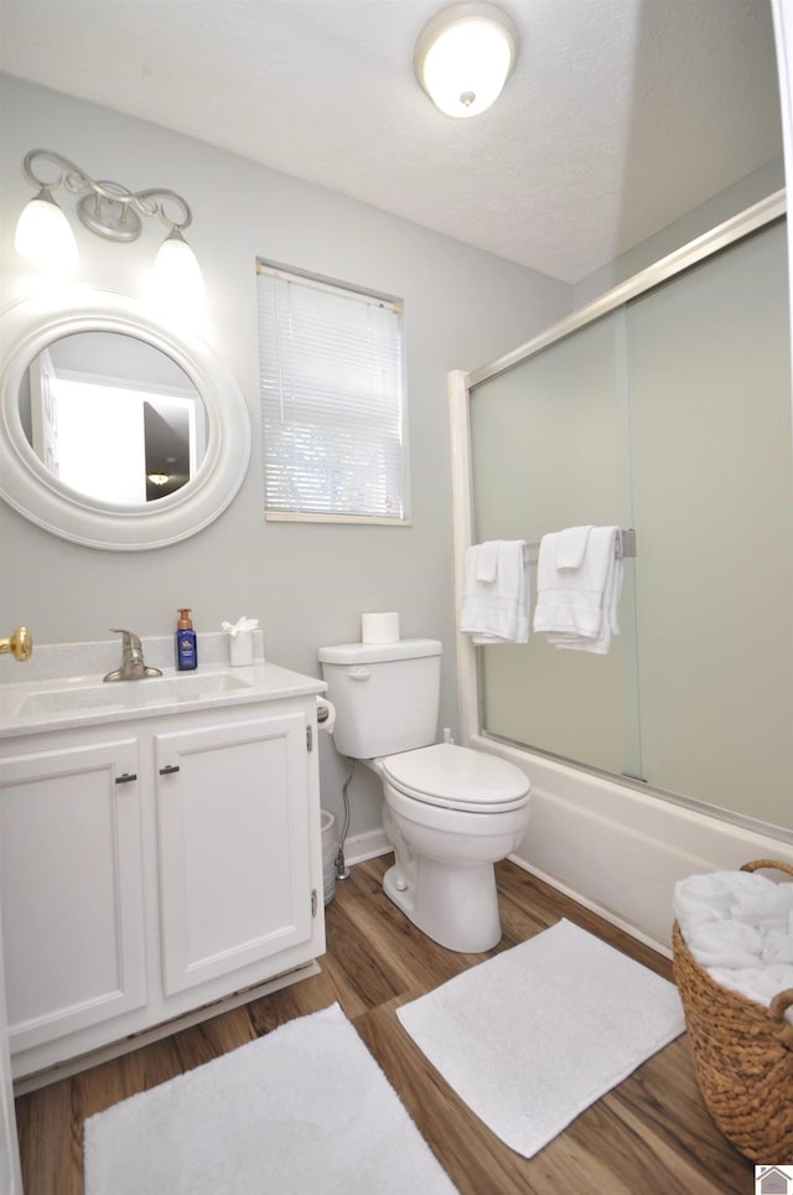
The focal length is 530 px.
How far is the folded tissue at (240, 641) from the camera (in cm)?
166.5
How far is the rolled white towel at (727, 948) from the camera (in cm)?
98.9
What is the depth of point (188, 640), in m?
1.587
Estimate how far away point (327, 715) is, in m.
1.449
